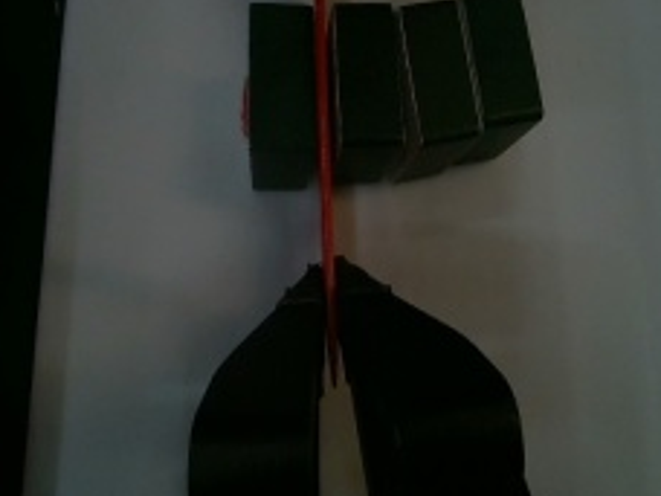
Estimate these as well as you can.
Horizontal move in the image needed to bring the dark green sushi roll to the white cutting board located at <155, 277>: left.
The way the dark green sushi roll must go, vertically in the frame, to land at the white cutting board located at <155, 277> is down.
